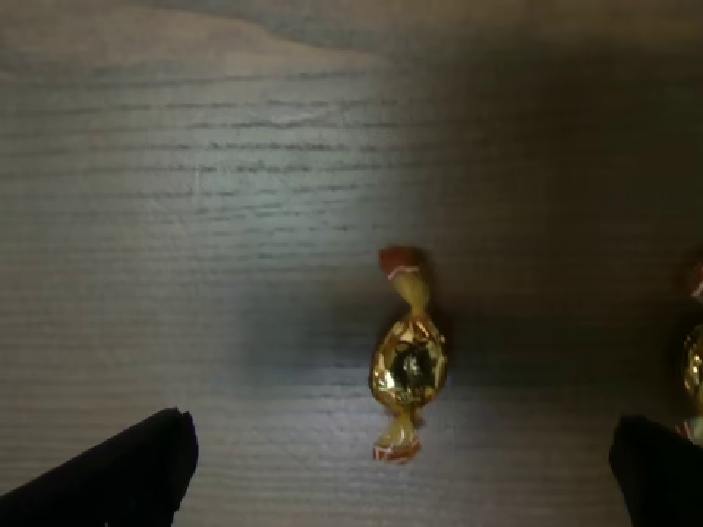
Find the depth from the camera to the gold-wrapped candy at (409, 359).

12.5 centimetres

